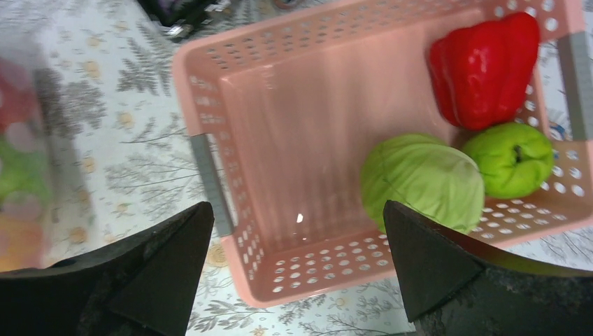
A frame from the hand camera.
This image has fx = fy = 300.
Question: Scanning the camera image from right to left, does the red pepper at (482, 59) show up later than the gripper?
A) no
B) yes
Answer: A)

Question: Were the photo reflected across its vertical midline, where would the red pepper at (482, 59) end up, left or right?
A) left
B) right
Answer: A)

